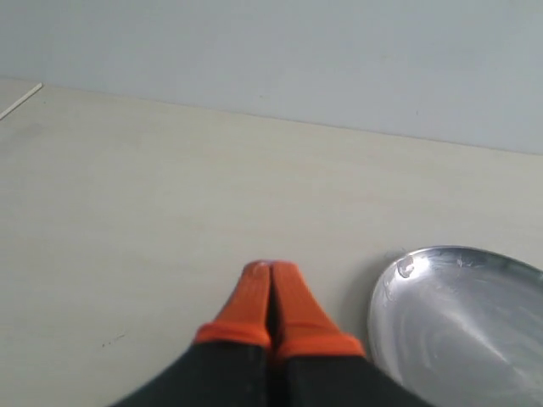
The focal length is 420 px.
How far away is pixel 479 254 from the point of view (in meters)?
0.444

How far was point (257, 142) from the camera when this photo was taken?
61.0 centimetres

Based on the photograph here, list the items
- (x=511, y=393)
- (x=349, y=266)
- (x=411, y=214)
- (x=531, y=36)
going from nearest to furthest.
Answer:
(x=511, y=393) → (x=349, y=266) → (x=411, y=214) → (x=531, y=36)

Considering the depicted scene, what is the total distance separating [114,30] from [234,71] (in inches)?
7.10

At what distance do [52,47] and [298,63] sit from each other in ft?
1.212

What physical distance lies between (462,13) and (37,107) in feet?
1.995

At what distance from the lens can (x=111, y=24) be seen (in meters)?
0.607

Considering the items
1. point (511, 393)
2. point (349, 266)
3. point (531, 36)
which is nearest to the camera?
point (511, 393)

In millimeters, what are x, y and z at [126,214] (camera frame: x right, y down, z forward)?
(-152, 32, 446)

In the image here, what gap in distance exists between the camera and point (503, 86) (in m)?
0.627

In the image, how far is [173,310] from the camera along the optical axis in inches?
14.03

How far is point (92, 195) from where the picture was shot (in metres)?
0.464

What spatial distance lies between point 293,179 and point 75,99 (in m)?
0.363

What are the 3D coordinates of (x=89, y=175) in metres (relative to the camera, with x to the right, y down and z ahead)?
(-0.212, -0.010, 0.494)

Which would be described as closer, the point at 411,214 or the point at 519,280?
the point at 519,280

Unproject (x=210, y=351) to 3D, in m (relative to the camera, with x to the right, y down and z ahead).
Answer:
(-0.010, 0.029, 0.073)

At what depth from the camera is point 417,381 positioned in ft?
1.080

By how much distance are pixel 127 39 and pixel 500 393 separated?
61.4 cm

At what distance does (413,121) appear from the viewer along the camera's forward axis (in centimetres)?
67.0

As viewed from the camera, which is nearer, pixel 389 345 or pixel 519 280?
pixel 389 345

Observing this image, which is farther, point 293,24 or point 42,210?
point 293,24

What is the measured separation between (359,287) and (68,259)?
0.274 meters

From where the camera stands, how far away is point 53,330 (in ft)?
1.081
